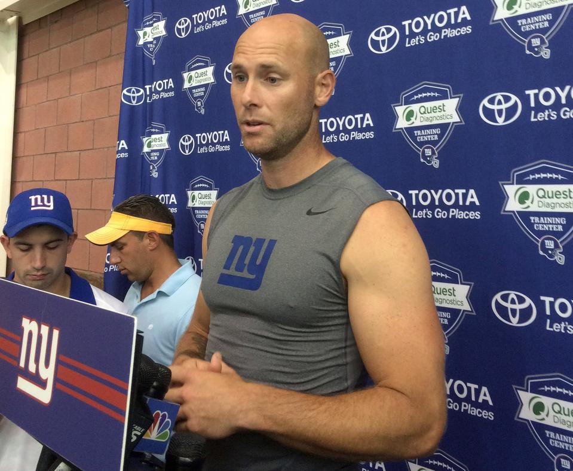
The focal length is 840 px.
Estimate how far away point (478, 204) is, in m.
1.88
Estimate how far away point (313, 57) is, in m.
1.52
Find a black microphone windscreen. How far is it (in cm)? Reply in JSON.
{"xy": [146, 374], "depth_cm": 117.7}
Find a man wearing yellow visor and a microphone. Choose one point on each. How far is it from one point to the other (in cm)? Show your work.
Man wearing yellow visor: at (151, 271), depth ≈ 259.3 cm
Microphone: at (156, 407), depth ≈ 121.2 cm
Gap across the image ≈ 26.6 cm
Depth gap = 259.3 - 121.2 = 138.1 cm
Total distance = √(gap across the image² + depth gap²) = √(26.6² + 138.1²) = 140.6 cm
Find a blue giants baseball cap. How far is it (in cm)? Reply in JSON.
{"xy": [39, 211], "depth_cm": 217.7}
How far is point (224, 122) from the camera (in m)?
2.57
